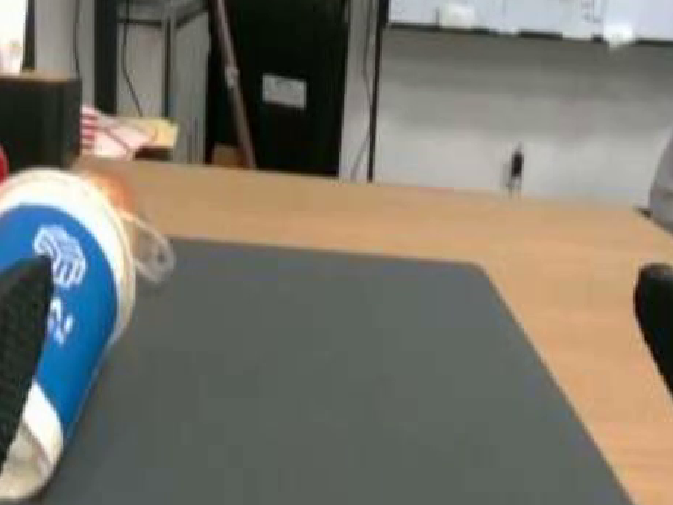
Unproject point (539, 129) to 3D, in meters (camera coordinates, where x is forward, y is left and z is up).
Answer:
(2.982, -0.822, 0.377)

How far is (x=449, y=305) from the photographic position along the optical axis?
530 millimetres

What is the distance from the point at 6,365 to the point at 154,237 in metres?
0.391

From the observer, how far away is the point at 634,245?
28.27 inches

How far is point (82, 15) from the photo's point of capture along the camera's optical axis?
1.469m

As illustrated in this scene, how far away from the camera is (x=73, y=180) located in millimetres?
363

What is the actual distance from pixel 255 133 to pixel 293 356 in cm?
246.1

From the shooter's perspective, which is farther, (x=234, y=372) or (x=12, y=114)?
(x=12, y=114)

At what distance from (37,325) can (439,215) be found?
2.133 ft

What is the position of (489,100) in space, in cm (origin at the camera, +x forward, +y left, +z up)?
(293.9, -61.3, 46.2)

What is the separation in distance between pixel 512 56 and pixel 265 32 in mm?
988

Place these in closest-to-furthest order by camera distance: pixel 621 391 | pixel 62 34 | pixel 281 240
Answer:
pixel 621 391 → pixel 281 240 → pixel 62 34

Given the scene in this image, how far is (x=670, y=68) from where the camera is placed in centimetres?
294.1

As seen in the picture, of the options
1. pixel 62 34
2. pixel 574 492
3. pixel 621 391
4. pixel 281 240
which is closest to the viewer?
pixel 574 492

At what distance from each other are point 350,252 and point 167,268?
6.93 inches

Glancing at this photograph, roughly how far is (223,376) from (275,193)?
35.8 cm

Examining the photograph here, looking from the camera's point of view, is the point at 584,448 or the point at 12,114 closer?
the point at 584,448

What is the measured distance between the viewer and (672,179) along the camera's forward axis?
6.121ft

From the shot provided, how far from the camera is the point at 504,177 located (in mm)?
2996

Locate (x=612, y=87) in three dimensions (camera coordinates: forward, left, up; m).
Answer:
(2.952, -1.104, 0.500)

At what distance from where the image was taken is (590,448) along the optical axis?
38.4 centimetres

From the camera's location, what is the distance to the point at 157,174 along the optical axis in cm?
77.7
